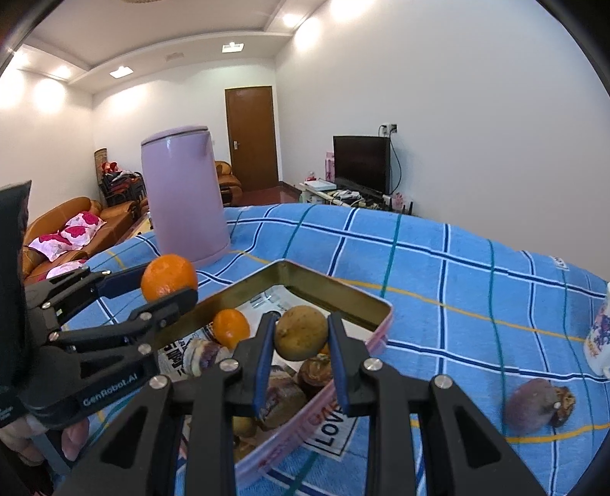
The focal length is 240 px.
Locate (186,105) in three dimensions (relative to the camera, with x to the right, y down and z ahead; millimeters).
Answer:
(-2077, -2589, 3250)

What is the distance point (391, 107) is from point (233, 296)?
6.127 ft

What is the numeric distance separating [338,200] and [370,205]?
13.43 inches

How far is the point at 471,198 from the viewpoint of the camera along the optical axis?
1109 millimetres

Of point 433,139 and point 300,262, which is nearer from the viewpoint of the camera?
point 300,262

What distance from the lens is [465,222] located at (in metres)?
1.189

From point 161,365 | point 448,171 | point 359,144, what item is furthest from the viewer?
point 359,144

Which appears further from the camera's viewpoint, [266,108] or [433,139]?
[266,108]

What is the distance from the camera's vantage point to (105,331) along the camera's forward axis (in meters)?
0.083

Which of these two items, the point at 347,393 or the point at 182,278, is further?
the point at 182,278

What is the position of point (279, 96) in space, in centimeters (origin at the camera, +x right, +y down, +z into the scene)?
(-45.5, -279.7, 368.3)

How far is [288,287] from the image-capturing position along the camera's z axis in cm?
29.5

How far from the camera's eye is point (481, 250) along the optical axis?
27.1 centimetres

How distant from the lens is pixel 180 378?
0.172 metres

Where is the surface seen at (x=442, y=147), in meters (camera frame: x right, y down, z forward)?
(0.871, -0.647, 1.216)

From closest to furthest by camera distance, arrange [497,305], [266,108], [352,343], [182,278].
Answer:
[352,343]
[182,278]
[497,305]
[266,108]

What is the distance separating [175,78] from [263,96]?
1733 mm

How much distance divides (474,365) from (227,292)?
0.866 feet

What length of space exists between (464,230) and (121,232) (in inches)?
123.85

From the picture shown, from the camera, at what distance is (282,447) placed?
104 mm

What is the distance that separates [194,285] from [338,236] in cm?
24.4

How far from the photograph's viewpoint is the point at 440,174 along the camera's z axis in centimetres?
129.1

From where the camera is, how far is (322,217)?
389 mm
